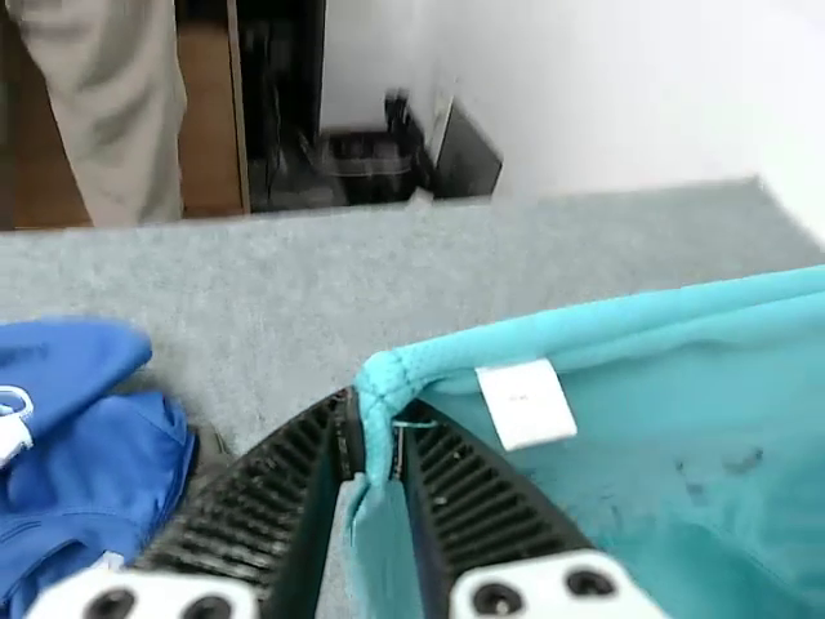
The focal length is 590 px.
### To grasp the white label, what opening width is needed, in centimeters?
1.7 cm

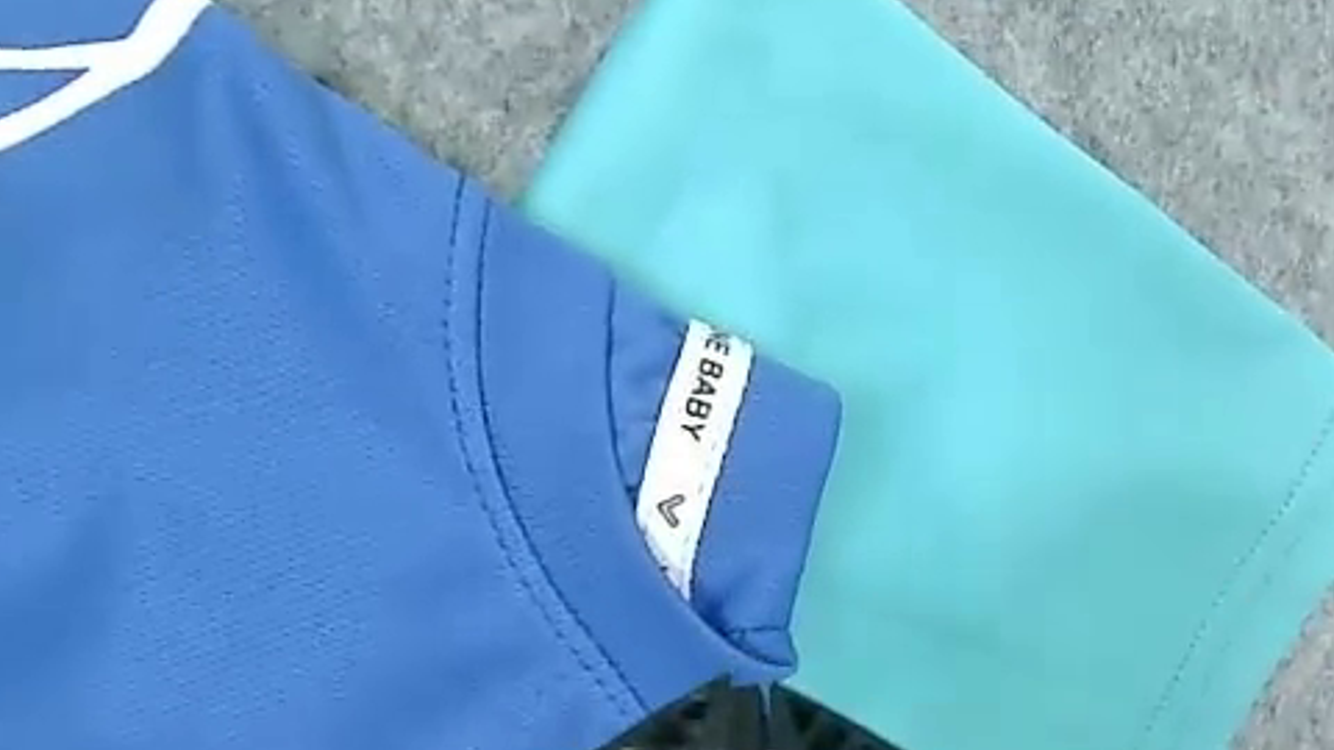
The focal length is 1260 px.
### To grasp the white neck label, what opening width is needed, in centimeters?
1.1 cm

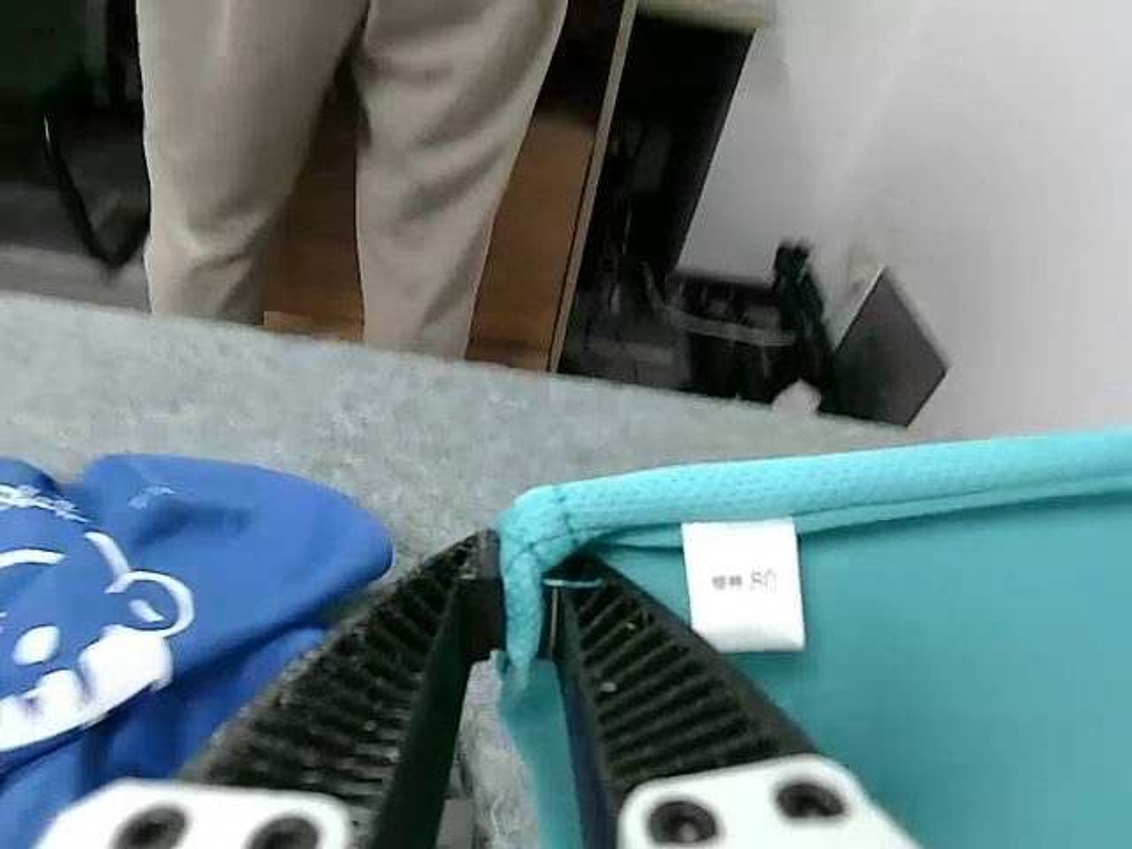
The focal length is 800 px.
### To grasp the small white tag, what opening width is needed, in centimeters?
1.8 cm

